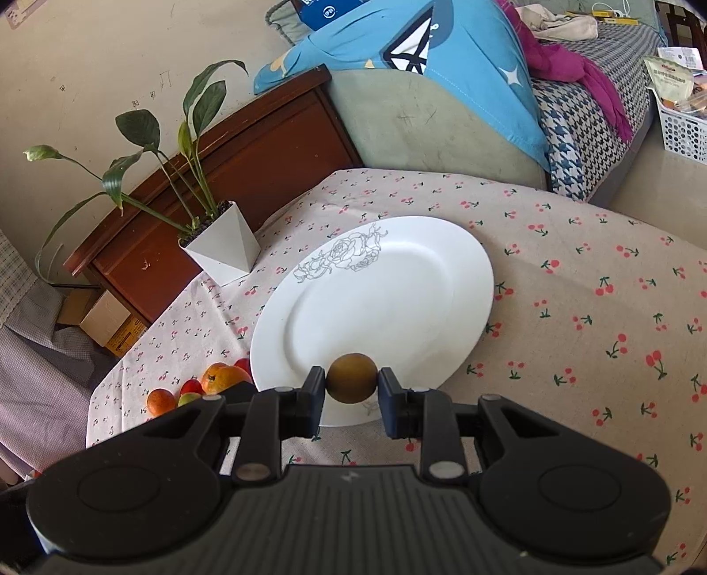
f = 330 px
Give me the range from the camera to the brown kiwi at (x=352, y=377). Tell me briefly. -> That's 5.4 inches.
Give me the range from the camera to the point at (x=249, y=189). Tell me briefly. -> That's 18.6 inches.
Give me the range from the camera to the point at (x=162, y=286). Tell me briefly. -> That's 17.8 inches.
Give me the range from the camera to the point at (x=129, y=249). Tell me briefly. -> That's 15.8 inches.
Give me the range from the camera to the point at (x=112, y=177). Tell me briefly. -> That's 8.2 inches.
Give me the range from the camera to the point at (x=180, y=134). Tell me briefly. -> That's 12.6 inches.
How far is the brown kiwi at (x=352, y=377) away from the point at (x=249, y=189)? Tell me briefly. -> It comes to 16.6 inches.
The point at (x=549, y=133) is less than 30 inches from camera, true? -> Yes.
